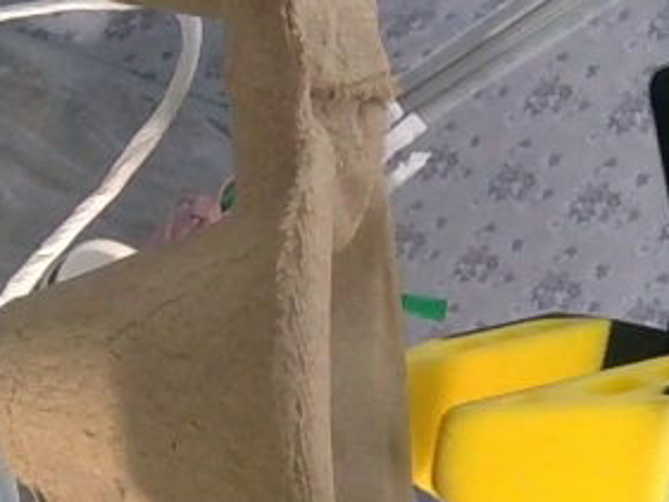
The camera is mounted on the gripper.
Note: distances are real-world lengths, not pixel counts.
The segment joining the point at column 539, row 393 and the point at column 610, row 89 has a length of 75.4 cm.
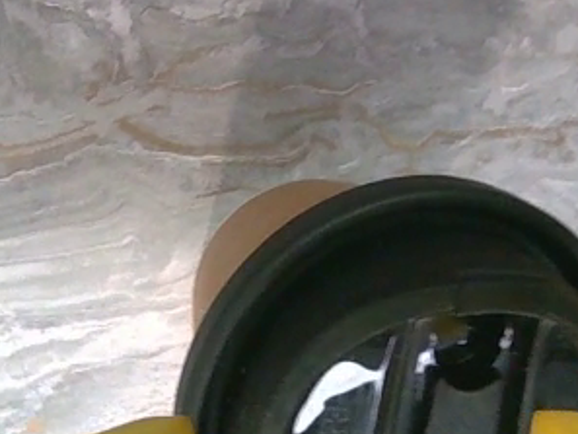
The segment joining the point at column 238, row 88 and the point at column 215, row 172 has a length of 2.4 cm.
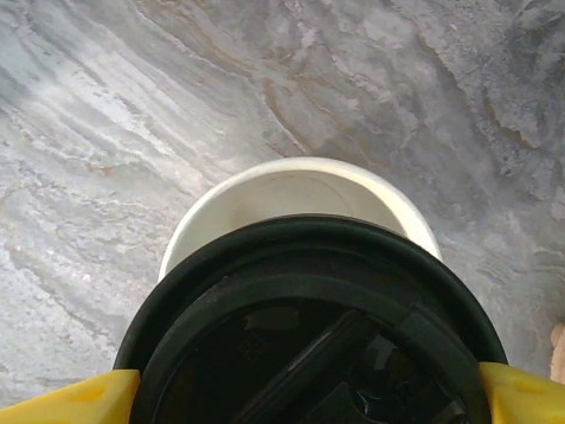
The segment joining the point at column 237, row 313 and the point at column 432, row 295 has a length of 4.0 cm.
